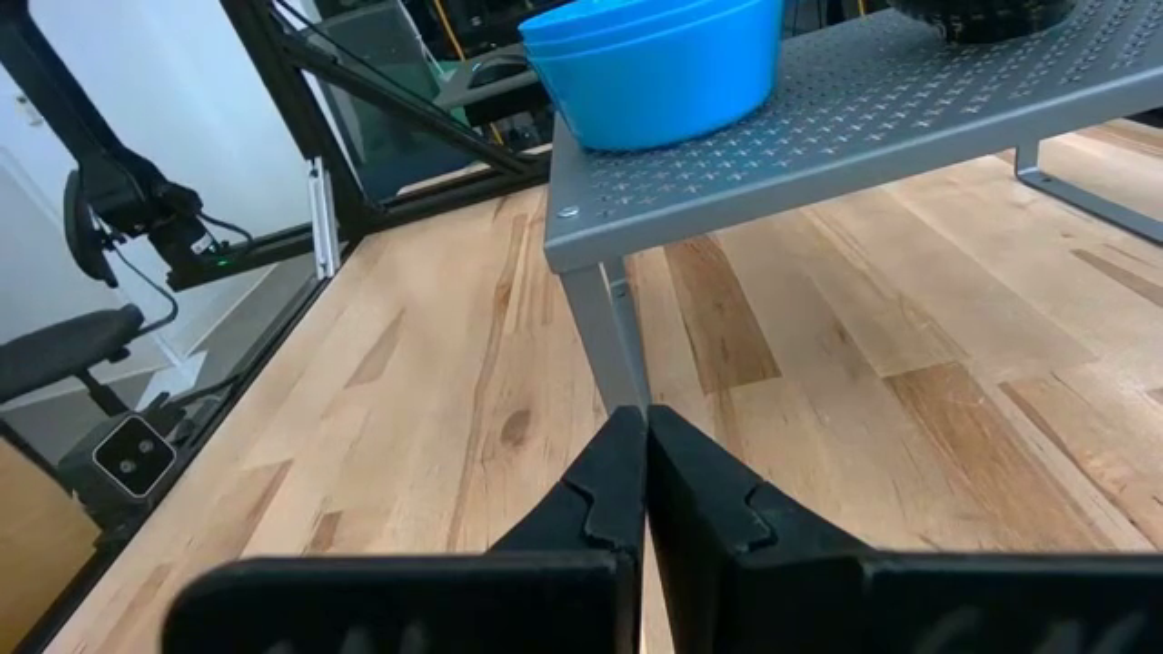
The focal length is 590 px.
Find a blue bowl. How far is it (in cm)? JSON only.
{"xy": [647, 89], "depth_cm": 23.2}
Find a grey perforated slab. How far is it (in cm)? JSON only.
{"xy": [894, 106], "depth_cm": 22.4}
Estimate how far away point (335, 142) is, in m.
0.699
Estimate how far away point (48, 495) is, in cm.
36.2
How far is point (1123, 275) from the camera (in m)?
0.309
